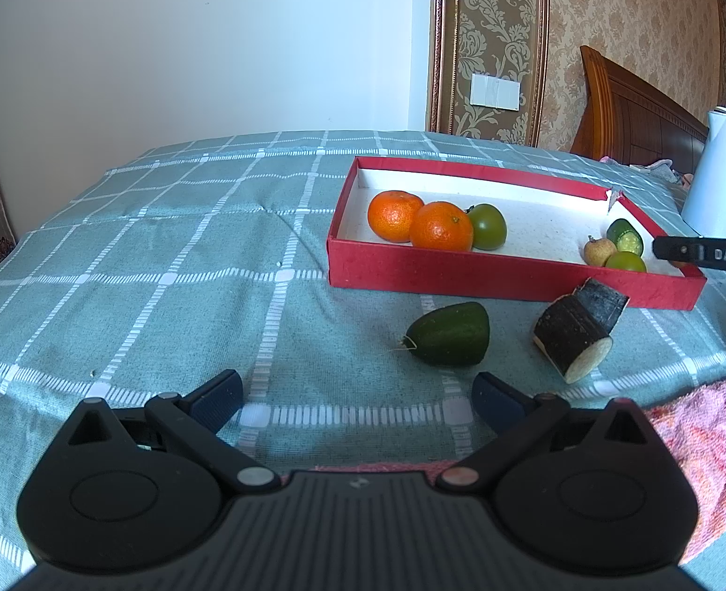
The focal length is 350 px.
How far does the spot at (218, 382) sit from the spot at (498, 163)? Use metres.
Roughly 0.492 metres
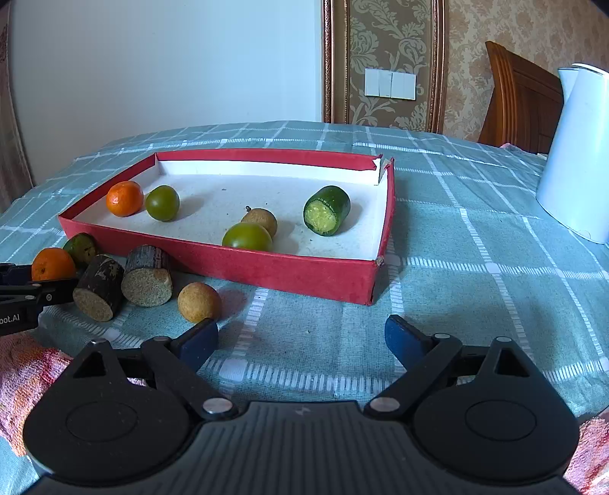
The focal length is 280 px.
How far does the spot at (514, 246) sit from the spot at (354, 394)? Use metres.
Roughly 0.215 metres
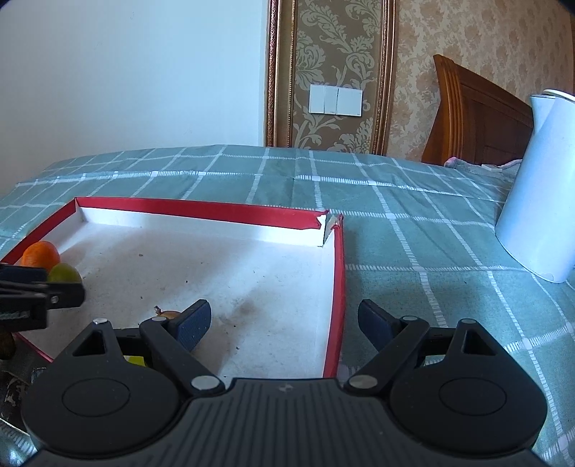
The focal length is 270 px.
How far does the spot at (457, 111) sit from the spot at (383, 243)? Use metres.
Roughly 0.841 metres
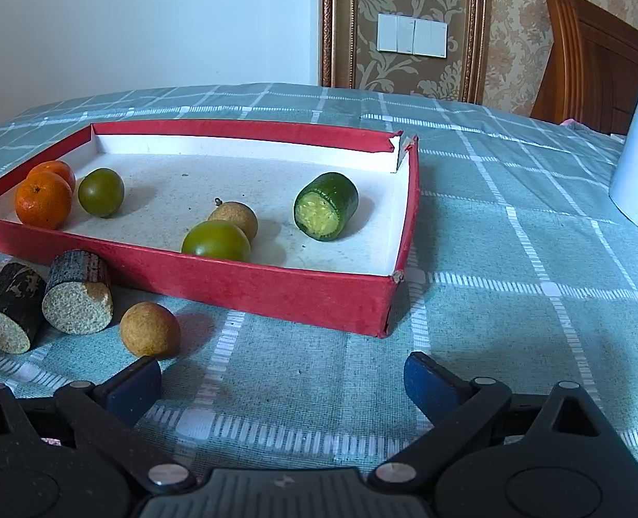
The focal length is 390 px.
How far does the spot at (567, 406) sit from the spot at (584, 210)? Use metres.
Roughly 0.304 metres
